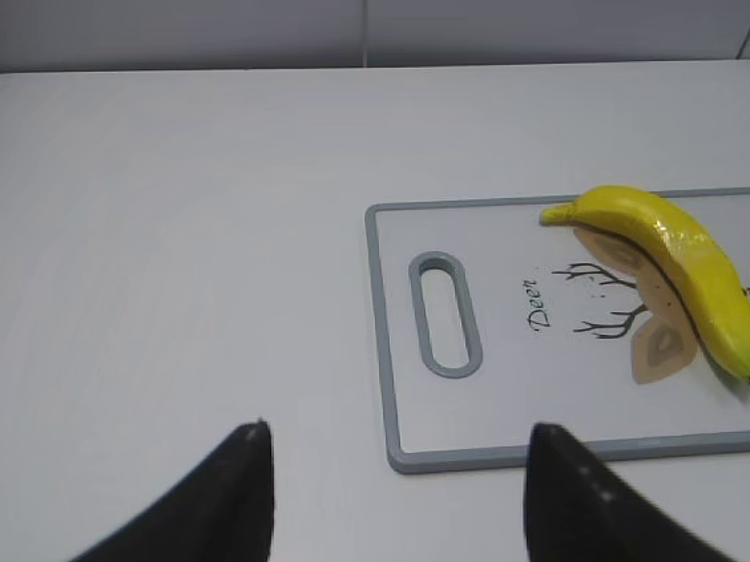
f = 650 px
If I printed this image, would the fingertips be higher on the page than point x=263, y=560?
yes
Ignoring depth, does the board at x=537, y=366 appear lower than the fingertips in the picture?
no
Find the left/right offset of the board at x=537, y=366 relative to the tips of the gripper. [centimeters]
right 9.2 centimetres
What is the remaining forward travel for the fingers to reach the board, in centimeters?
27.3 centimetres
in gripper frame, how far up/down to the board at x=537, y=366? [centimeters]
down 11.2 centimetres
